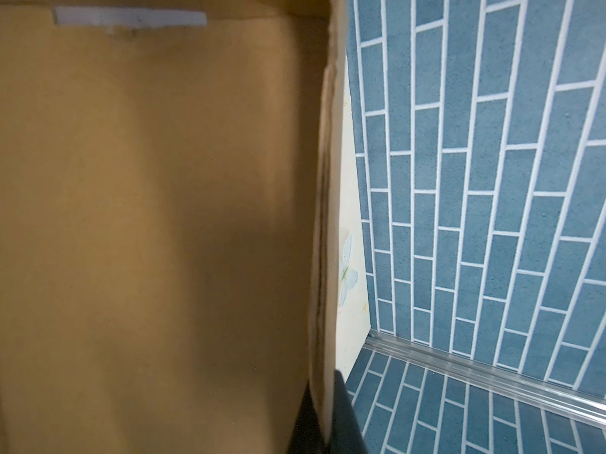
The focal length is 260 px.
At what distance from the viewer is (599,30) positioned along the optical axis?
0.26 metres

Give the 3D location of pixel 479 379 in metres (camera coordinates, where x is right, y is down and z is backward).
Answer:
(0.368, 0.297, -0.494)

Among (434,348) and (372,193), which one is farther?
(434,348)

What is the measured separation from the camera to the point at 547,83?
0.30m

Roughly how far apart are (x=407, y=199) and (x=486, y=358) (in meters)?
0.36

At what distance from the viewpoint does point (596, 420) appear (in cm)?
39.5

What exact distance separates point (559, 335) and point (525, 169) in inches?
11.27

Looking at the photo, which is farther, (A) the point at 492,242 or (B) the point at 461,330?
(B) the point at 461,330

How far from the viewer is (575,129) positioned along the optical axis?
30.0cm

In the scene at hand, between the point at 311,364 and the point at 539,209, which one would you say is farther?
the point at 539,209

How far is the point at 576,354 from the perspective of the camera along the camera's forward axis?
397 millimetres

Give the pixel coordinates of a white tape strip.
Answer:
[129, 17]

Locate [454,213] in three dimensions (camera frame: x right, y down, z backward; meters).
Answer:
(0.259, -0.021, -0.418)

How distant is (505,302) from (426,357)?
0.703 feet

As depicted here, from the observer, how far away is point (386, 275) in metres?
0.55

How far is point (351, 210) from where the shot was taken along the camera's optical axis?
44.9 cm

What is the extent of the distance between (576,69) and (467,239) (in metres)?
0.24

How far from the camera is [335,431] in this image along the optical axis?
0.210ft
